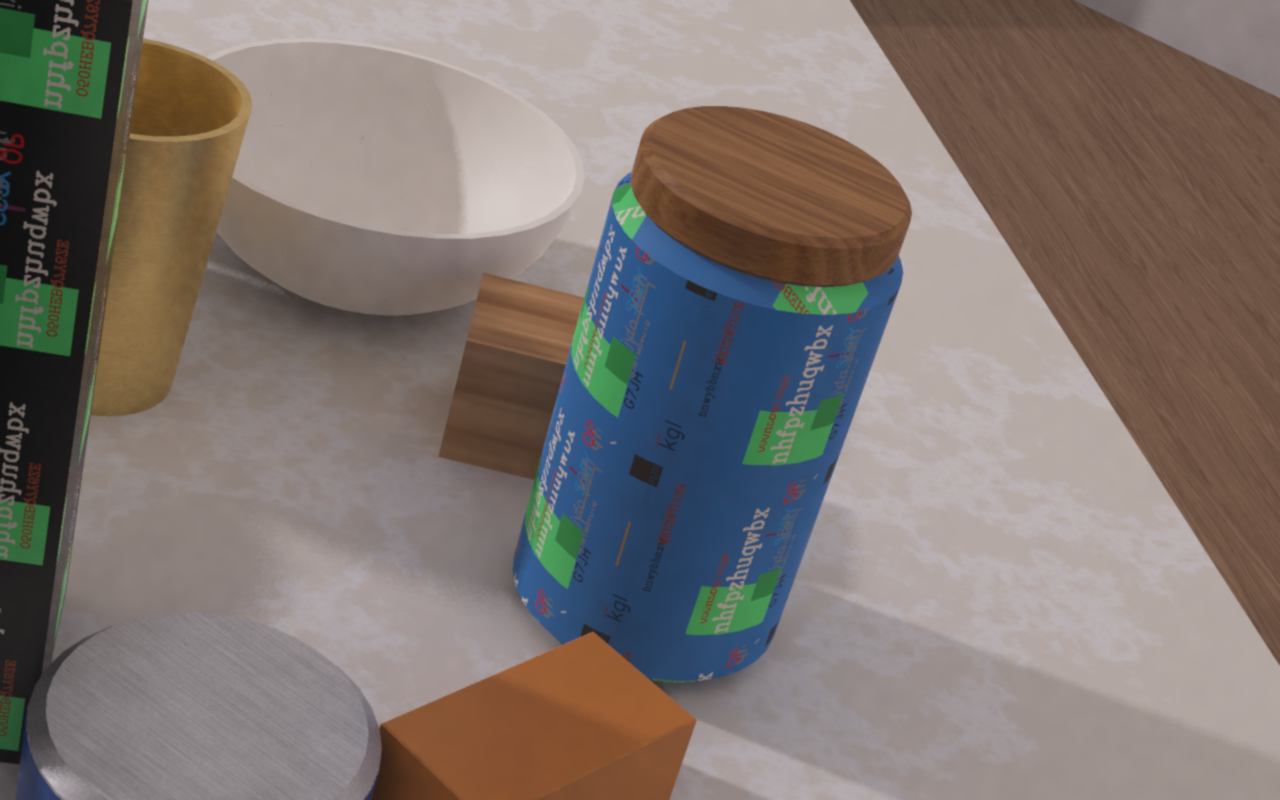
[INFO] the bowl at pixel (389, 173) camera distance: 825 millimeters
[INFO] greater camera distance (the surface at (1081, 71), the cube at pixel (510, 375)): the surface at (1081, 71)
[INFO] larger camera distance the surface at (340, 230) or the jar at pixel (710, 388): the surface at (340, 230)
